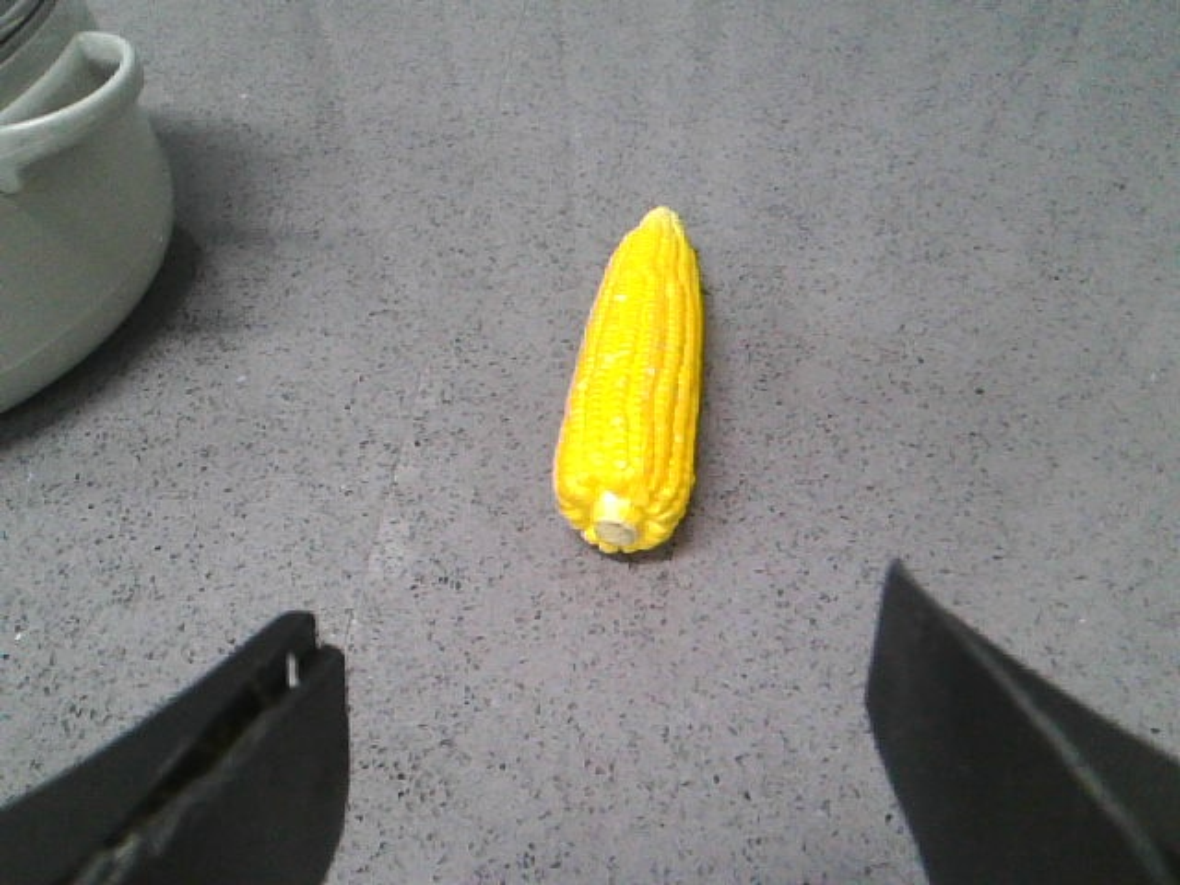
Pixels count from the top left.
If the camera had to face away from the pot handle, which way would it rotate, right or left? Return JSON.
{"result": "right"}
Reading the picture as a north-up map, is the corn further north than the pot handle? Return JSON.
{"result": "no"}
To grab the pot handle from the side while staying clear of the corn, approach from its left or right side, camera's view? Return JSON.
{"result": "left"}
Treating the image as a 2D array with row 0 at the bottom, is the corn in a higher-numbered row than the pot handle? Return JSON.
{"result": "no"}
